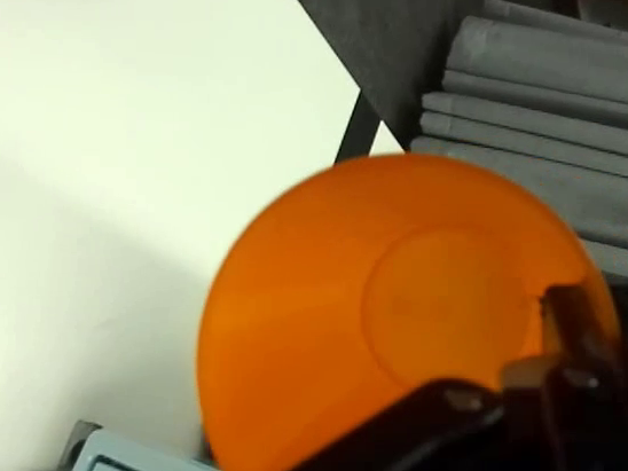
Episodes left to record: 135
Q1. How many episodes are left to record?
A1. There are 135 episodes left to record.

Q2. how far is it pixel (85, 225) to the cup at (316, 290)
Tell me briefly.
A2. Estimated: 0.27 m.

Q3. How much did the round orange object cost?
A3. Can't tell from the photo.

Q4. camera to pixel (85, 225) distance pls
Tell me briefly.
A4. I'd estimate 0.44 m.

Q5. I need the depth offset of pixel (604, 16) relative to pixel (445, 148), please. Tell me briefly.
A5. I'd say 1.18 m.

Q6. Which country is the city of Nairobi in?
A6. Kenya

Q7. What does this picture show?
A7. A close-up view of a round orange bowl or cup by a dark gripper, with a white surface and folded grey material behind it.

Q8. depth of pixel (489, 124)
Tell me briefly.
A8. The depth is 2.41 m.

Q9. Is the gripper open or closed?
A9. It looks closed on the rim of the orange object.

